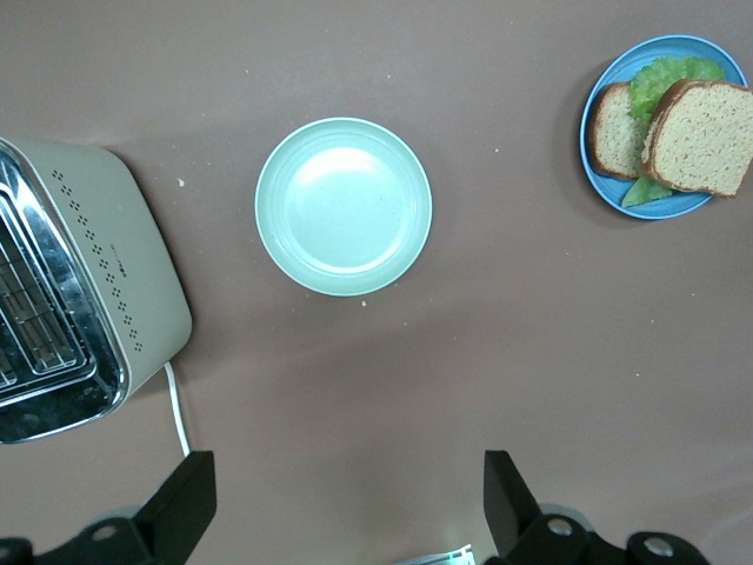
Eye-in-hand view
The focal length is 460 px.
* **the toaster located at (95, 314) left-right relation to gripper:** left
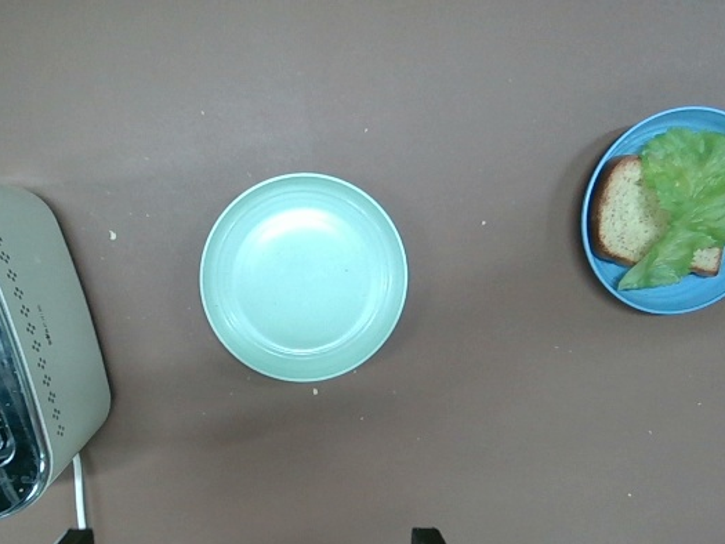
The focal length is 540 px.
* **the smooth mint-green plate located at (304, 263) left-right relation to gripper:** right
